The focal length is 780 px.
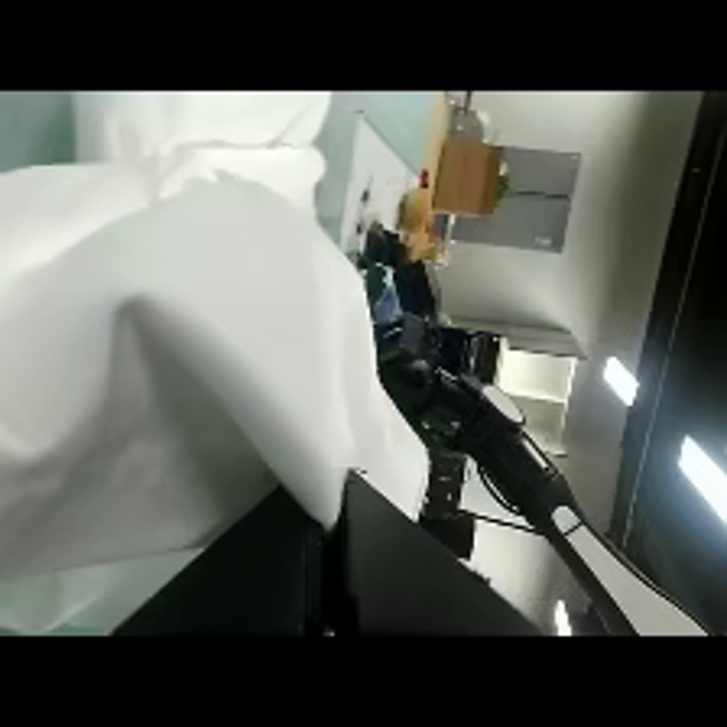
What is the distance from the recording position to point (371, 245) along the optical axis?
119.0cm

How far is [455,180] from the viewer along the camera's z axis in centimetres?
309.2

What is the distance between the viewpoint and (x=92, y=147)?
11.50 inches

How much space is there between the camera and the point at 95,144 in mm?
292

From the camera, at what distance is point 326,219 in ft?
2.67

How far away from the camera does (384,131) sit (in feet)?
3.78

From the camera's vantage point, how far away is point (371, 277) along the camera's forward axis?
1012 mm

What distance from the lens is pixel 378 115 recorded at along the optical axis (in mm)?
1061

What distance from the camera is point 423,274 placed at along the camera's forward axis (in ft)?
3.48
